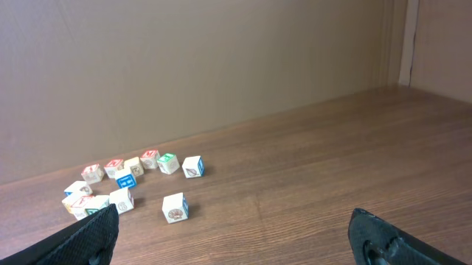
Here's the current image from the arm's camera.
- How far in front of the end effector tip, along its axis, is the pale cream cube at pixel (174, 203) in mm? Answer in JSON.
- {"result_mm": 204}
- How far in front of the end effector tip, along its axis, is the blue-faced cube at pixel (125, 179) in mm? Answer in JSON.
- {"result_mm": 309}
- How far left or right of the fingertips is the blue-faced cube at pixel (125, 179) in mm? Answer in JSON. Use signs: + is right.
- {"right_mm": -211}
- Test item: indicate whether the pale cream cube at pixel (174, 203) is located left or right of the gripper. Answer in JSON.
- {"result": "left"}
